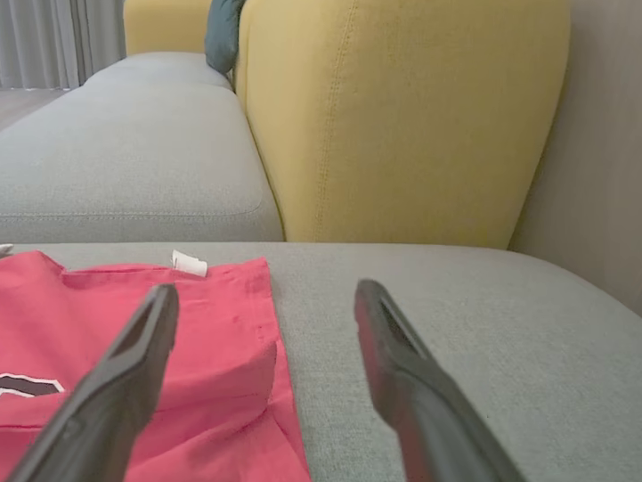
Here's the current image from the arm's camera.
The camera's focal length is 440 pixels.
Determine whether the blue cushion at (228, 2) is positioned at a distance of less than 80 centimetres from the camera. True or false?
false

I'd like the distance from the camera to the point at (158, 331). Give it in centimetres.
Its depth is about 8.9 centimetres.

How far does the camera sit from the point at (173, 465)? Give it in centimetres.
The depth is 17.9 centimetres.

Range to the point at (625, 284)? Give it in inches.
Maybe 20.1 inches.

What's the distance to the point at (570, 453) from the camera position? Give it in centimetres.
Approximately 25.1 centimetres.

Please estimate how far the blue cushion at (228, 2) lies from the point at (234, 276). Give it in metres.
Straight line: 1.596 metres.

